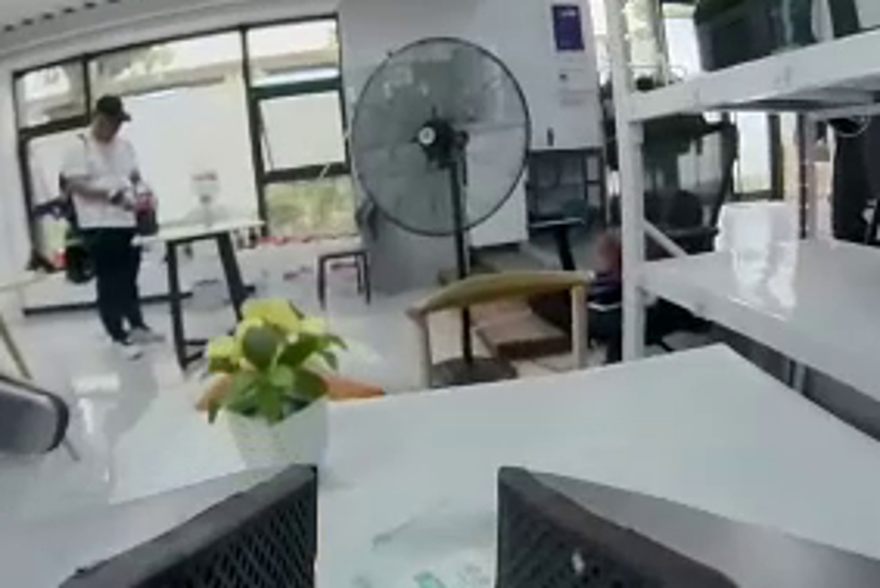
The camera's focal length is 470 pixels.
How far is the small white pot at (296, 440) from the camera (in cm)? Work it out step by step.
Real span ≈ 7.6 cm
Opposite edges: (234, 434), (324, 434)
Span in the image = 324 − 234 = 90 px
Depth = focal length × real span / span in the image = 470 × 7.6 / 90 = 39.7 cm
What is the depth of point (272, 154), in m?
4.407
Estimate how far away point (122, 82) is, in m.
4.150
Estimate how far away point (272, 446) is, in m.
0.348
